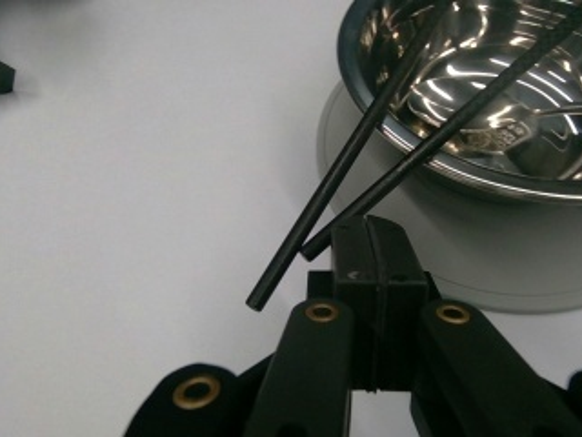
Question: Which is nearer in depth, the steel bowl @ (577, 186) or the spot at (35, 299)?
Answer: The steel bowl @ (577, 186)

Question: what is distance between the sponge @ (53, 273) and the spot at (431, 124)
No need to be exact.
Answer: Not in this picture

